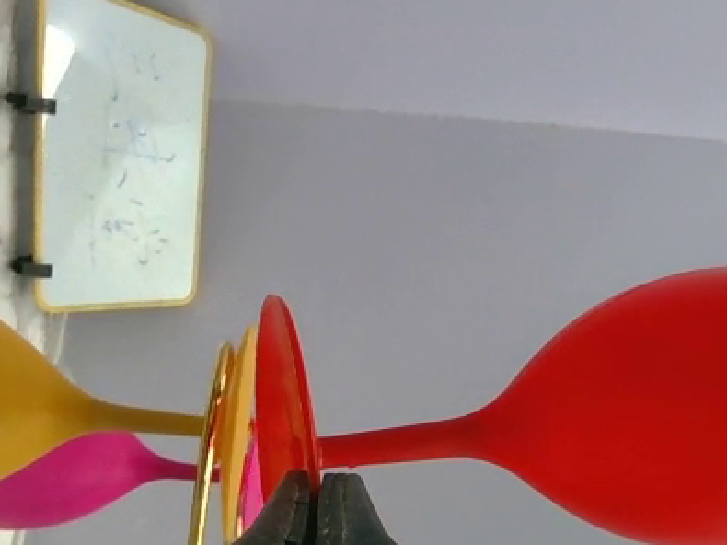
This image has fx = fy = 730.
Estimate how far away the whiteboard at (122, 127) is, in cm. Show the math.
Real span ~ 29.8 cm
Edges: (118, 308), (125, 2)
Span in pixels = sqrt((125 - 118)**2 + (308 - 2)**2) = 306 px
Distance = focal length * real span / span in pixels = 730 * 29.8 / 306 = 71.1 cm
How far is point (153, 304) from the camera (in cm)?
80.3
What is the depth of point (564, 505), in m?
0.190
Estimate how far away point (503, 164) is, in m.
0.903
